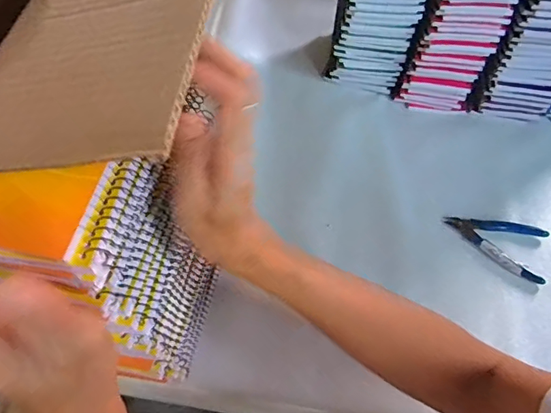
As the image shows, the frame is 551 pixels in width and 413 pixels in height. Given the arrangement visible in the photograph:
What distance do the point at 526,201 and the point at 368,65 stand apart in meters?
0.274

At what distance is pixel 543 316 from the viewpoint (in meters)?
0.501

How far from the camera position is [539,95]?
24.58 inches

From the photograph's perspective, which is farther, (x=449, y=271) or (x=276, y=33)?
(x=276, y=33)

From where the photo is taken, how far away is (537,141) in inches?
24.97

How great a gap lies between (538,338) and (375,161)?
0.281 metres

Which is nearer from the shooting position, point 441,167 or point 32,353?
point 32,353

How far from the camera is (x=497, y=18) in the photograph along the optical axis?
1.776 feet

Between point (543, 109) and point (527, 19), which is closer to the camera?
point (527, 19)

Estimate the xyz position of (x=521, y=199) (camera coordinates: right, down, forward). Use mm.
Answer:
(313, -10, 578)

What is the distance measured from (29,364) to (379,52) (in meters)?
0.552

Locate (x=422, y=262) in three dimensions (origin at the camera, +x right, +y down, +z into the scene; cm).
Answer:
(17.3, 6.5, 54.0)

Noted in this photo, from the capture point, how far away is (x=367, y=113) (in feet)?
2.174

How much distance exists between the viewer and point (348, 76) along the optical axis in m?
0.667

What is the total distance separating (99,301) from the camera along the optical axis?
27.5 cm

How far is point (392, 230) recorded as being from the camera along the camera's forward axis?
0.560 metres

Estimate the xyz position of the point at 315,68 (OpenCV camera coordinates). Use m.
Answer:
(0.062, -0.214, 0.726)

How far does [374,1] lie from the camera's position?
543 mm

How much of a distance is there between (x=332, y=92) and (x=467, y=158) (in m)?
0.217

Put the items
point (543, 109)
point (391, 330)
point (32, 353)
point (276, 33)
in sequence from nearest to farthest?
point (32, 353), point (391, 330), point (543, 109), point (276, 33)

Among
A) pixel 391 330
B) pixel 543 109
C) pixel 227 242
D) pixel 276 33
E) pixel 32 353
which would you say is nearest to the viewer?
pixel 32 353

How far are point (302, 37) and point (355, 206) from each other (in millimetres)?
328

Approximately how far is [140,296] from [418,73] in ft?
1.578
